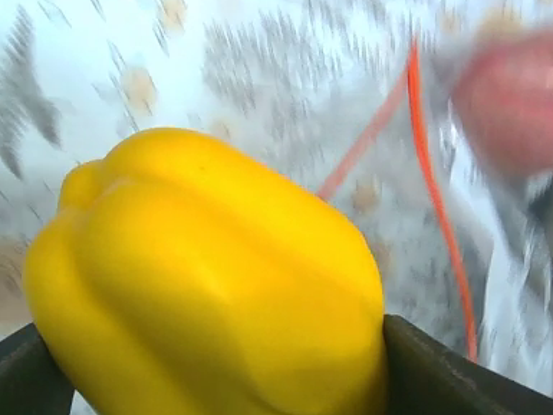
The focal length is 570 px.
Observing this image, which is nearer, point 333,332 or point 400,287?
point 333,332

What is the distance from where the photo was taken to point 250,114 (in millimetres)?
261

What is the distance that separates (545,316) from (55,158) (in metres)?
0.344

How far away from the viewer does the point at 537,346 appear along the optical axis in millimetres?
405

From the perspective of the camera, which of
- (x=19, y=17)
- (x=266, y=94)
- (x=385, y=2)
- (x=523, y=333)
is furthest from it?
(x=523, y=333)

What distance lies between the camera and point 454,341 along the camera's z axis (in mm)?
359

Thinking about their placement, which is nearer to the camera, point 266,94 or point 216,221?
point 216,221

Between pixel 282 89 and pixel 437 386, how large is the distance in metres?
0.187

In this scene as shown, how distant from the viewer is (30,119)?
0.212 metres

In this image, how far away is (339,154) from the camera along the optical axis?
0.290 m

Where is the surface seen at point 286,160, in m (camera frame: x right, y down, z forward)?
(0.004, -0.022, 0.274)

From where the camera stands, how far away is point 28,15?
0.679 feet

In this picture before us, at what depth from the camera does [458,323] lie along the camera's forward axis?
1.175ft

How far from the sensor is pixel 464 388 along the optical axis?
3.71 inches

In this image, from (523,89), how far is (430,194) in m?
0.076

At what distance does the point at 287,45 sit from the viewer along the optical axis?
0.265m

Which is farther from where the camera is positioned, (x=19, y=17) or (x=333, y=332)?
(x=19, y=17)

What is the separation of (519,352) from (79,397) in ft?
0.989

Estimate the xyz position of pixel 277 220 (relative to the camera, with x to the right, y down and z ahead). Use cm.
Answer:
(0.0, 0.3, 11.7)

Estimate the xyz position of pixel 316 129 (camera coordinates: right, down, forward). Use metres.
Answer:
(0.019, -0.037, 0.280)

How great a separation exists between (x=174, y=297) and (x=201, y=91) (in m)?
0.163

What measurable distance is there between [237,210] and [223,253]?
1.2cm

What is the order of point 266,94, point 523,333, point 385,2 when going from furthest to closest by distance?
point 523,333
point 385,2
point 266,94
